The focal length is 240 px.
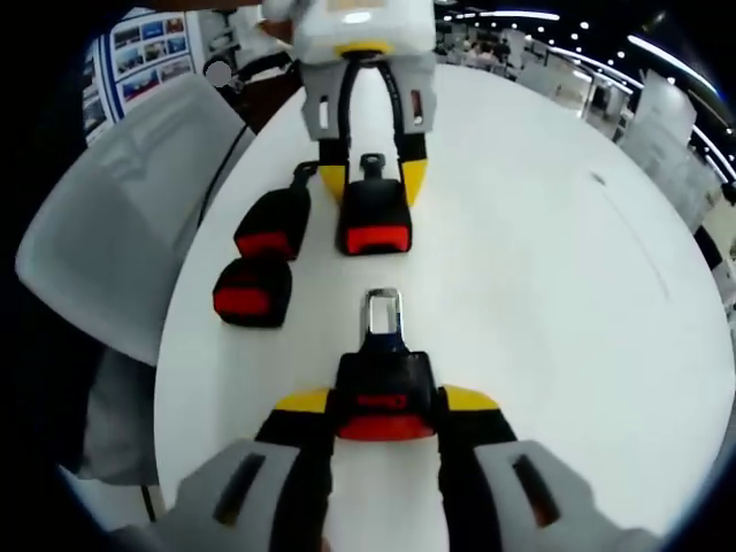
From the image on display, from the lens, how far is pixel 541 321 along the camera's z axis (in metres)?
0.146

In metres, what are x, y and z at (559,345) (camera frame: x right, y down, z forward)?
(0.134, 0.047, 0.134)

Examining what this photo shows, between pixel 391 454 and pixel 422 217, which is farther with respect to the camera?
pixel 422 217

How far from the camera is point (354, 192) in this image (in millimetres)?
186

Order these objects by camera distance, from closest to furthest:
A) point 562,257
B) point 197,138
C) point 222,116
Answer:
1. point 562,257
2. point 197,138
3. point 222,116

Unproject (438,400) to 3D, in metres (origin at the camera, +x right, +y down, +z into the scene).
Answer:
(0.029, 0.055, 0.098)

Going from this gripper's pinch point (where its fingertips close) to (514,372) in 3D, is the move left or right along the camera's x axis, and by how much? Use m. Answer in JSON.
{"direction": "right", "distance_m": 0.085}

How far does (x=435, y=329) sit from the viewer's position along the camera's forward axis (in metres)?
0.149

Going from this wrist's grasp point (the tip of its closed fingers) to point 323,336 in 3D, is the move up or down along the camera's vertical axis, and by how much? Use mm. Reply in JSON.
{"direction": "up", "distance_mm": 26}

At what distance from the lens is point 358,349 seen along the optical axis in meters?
0.145

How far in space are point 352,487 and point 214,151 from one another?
1.466 ft

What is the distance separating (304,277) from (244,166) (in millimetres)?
247

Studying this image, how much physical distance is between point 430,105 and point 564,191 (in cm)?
23.7

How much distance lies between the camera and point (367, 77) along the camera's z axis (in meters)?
0.663

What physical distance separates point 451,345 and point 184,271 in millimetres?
246

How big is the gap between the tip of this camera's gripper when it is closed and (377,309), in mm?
53

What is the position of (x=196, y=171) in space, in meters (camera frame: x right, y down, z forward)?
(-0.256, -0.155, 0.250)

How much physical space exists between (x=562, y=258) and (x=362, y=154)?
9.68 inches

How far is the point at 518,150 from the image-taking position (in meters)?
0.296

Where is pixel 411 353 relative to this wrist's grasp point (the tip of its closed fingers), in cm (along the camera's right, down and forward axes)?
(1.5, -2.3, -0.2)

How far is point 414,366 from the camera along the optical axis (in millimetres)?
116

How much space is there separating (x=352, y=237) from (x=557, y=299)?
168 millimetres

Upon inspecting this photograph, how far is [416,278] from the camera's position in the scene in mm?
171

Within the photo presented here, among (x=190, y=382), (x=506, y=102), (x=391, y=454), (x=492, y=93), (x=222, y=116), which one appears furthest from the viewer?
(x=492, y=93)

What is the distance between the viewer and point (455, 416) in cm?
7.7

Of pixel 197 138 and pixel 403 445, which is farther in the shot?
pixel 197 138

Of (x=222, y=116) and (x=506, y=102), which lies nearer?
(x=222, y=116)
